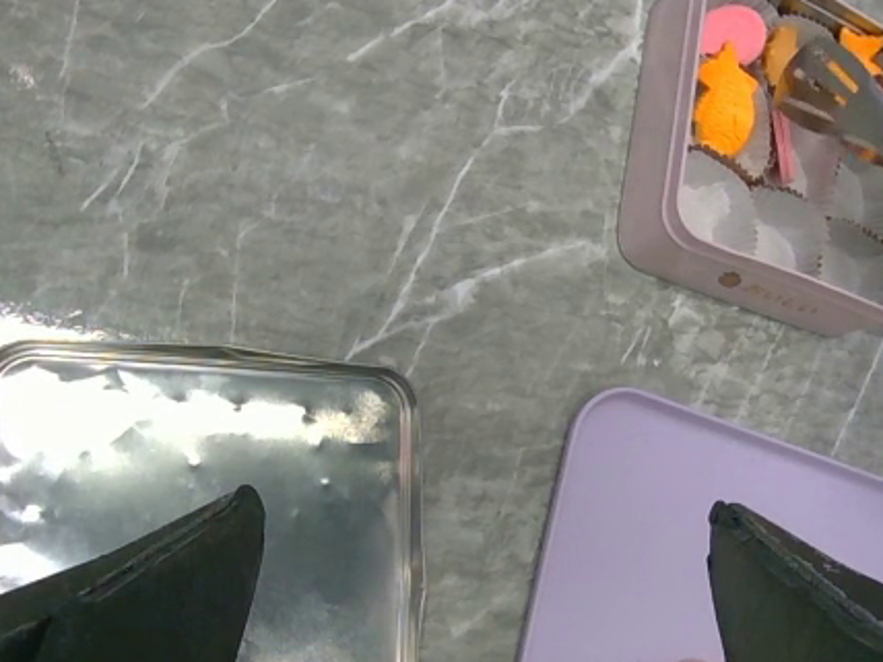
[request] Using clock directions with 12 straight ahead, is the purple tray located at (622,615) nearer 9 o'clock or 3 o'clock for someone in front of the camera facing it?
[reply] 9 o'clock
[request] If the robot was trying to centre the purple tray located at (622,615), did its aim overshoot to the right?
[reply] no
